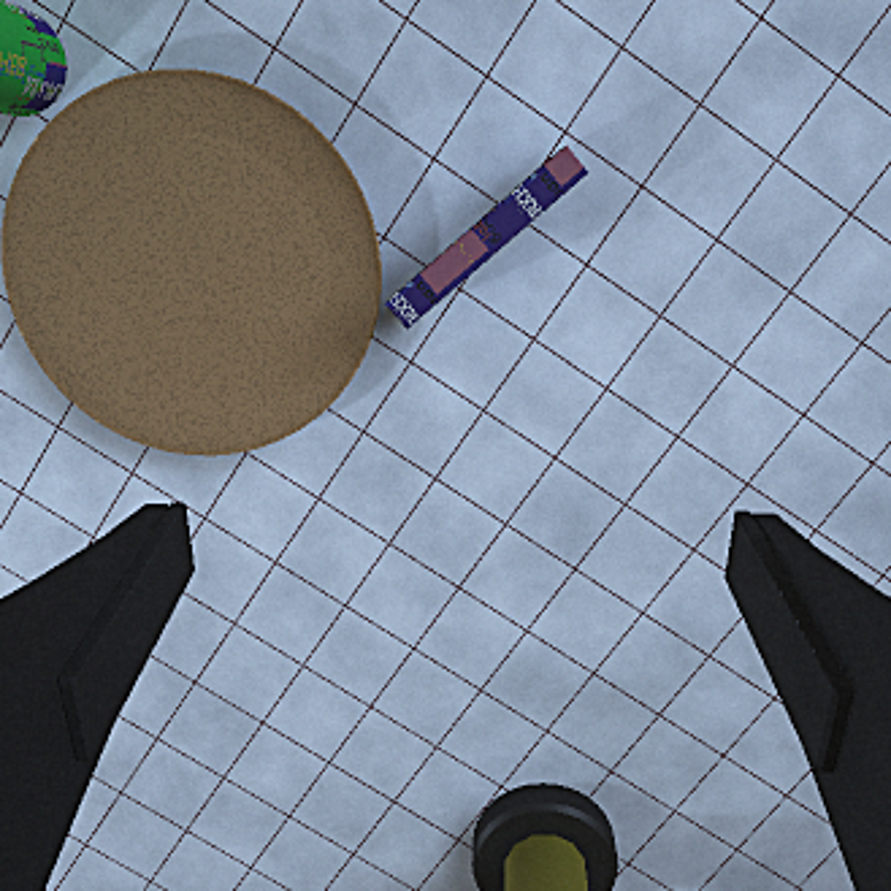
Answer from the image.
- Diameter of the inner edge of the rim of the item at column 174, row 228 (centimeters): 19.9
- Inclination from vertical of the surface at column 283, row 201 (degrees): 90
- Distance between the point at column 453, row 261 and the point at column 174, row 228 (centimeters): 15.9
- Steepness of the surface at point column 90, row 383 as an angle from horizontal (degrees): 21
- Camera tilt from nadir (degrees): 18
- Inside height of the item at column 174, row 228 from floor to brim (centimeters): 1.2
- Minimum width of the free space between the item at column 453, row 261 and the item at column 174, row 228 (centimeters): 0.7
